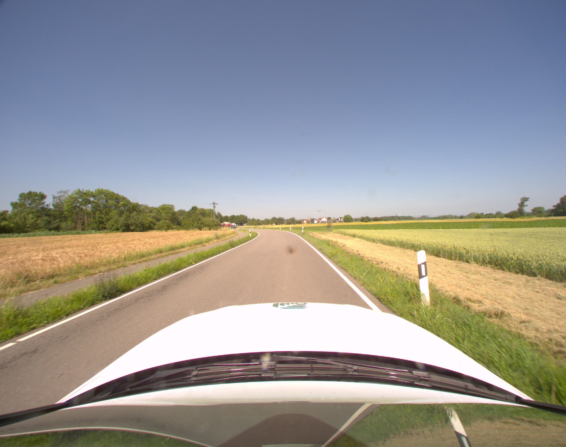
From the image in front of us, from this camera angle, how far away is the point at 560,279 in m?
6.78

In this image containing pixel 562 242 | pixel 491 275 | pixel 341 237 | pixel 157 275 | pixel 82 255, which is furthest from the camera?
pixel 341 237

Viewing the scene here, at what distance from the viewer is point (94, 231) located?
76.7 m

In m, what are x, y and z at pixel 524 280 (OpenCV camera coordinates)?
(7.68, 1.85, 6.84)

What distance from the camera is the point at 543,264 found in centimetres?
731

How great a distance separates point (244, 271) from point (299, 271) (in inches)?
71.1

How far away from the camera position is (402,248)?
51.7 feet

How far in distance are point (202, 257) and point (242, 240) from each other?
9.46 m

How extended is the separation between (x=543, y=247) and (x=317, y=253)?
11.4 meters

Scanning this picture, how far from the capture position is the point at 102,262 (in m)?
10.7

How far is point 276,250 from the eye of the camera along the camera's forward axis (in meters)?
12.3

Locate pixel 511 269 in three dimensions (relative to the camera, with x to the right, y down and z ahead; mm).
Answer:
(8827, 1846, 8306)

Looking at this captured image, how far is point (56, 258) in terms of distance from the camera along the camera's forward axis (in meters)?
10.5

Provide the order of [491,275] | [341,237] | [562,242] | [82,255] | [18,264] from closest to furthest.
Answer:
[491,275] < [18,264] < [82,255] < [562,242] < [341,237]

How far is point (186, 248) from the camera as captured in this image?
57.3 feet

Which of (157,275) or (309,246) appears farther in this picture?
(309,246)

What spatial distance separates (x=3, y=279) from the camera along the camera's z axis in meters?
7.06

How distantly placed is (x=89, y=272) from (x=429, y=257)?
16404mm

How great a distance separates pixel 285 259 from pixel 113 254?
10170 mm

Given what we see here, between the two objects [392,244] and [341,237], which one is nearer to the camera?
[392,244]

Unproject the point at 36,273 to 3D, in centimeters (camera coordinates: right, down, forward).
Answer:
(-928, 188, 784)

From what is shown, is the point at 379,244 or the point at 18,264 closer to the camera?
the point at 18,264

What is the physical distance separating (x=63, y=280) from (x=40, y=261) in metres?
4.30
